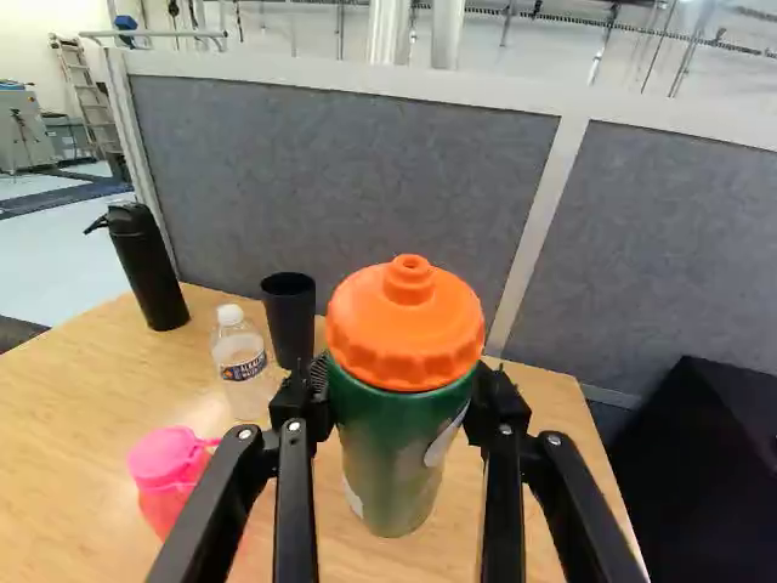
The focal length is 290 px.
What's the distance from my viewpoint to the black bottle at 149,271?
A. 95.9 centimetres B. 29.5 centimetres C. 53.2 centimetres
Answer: C
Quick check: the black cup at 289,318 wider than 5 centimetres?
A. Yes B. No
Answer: A
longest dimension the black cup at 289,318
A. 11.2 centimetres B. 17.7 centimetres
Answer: B
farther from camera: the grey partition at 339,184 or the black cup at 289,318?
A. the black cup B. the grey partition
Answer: B
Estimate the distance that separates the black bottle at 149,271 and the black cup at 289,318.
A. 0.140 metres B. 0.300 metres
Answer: B
